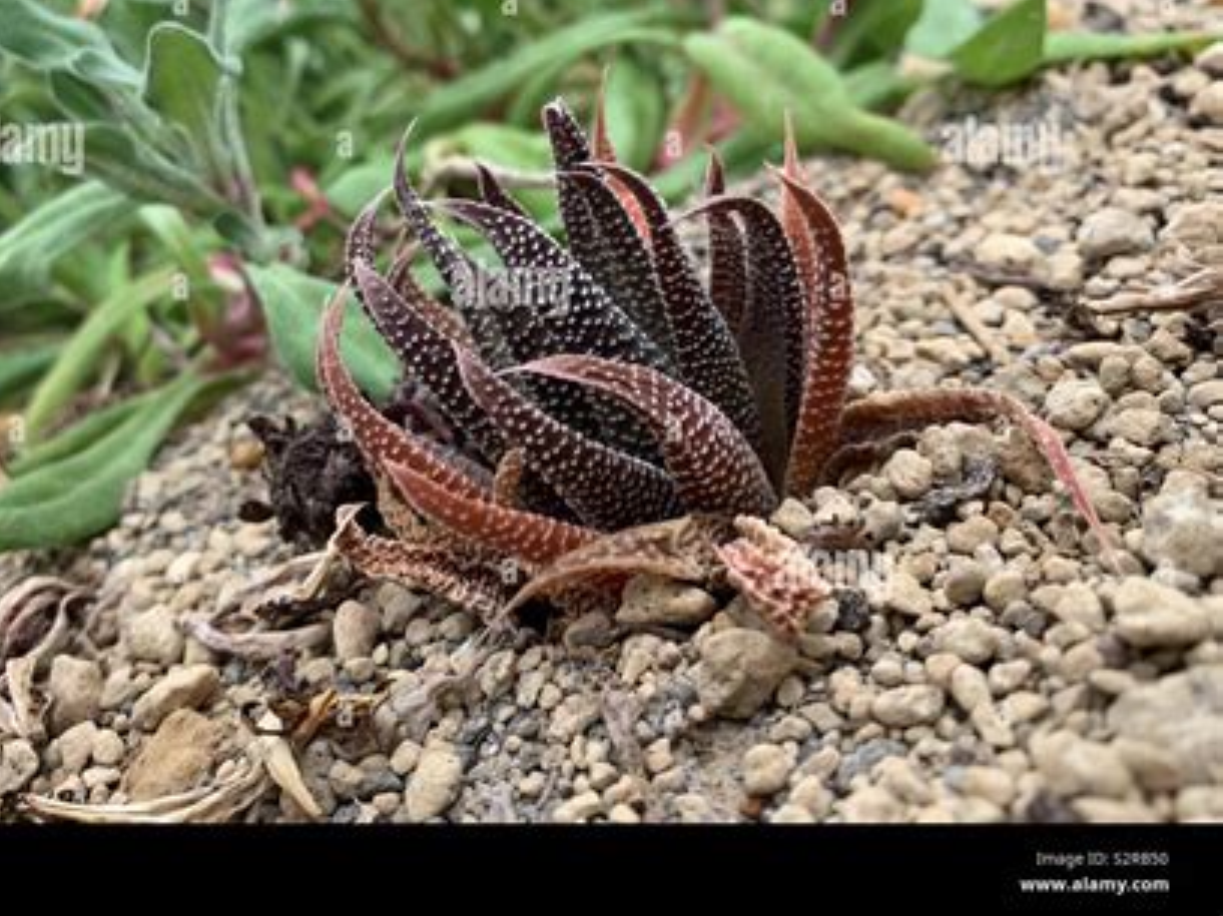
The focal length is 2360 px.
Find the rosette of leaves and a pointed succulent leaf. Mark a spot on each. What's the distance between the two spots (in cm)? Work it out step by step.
Rosette of leaves: pixel (614, 391), depth ~ 25.1 cm
Pointed succulent leaf: pixel (821, 337), depth ~ 25.8 cm
Offset in the image plane ~ 2.4 cm
Depth offset = 25.8 - 25.1 = 0.7 cm
Distance = sqrt(offset in the image plane**2 + depth offset**2) = sqrt(2.4**2 + 0.7**2) = 2.5 cm
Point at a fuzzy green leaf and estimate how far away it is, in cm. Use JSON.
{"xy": [55, 491], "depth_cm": 31.3}
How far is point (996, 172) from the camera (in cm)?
32.5
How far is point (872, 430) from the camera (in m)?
0.270
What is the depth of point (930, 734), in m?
0.238
